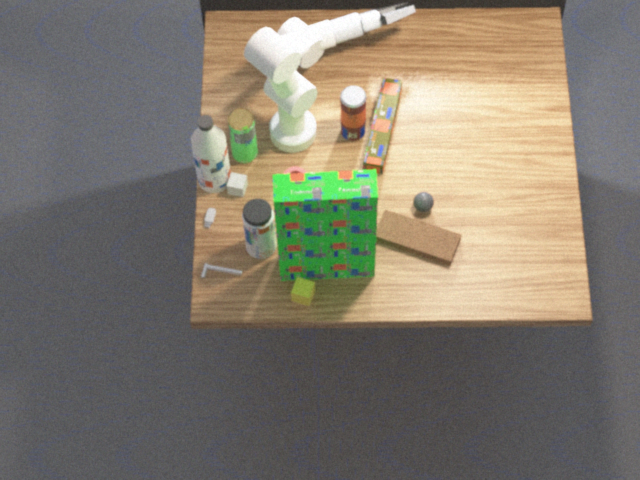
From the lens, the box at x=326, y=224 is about 256 cm away.
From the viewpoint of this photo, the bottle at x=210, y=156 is 273 cm away.
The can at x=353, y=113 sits 282 cm from the camera.
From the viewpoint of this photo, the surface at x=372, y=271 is 274 cm away.
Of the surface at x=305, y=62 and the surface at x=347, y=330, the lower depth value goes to the surface at x=305, y=62.
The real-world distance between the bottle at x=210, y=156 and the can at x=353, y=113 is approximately 31 cm.
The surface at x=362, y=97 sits 280 cm from the camera.
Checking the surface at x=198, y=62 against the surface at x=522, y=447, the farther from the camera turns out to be the surface at x=198, y=62.
